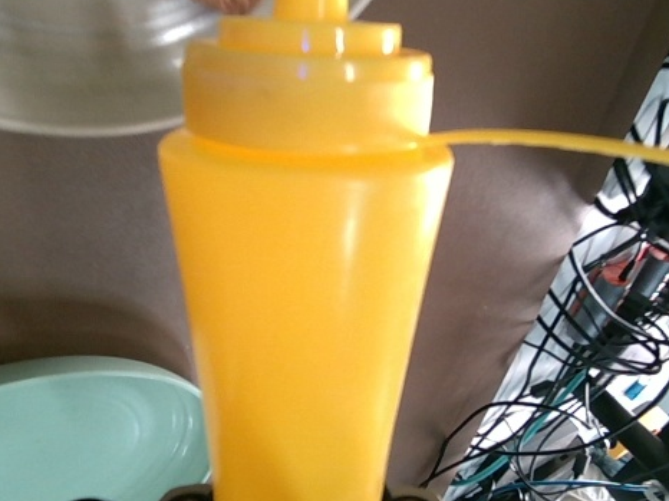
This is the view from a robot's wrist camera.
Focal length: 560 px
**Question:** Which of the spot at <497, 175> and the spot at <562, 422> is at the greater distance from the camera?
**Answer:** spot at <562, 422>

**Question:** From where this photo was taken, how far away is the spot at <455, 193>? (Unit: mm) Number only.
**Answer:** 334

**Question:** Depth reading at the spot at <510, 402>? (Unit: mm) Number only.
**Answer:** 660

**Question:** What's the distance from my viewpoint to the spot at <53, 30>? (Unit: mm) Number only.
**Answer:** 161

**Question:** How far is the spot at <510, 402> away from the spot at <455, 193>? (Unit: mm) Number only.
**Answer:** 416

**Question:** What's the camera's distance to the spot at <227, 86>? (Unit: mm) Number only.
**Answer:** 74

**Question:** What's the camera's distance to the spot at <348, 307>? (Unit: mm) Number only.
**Answer:** 83

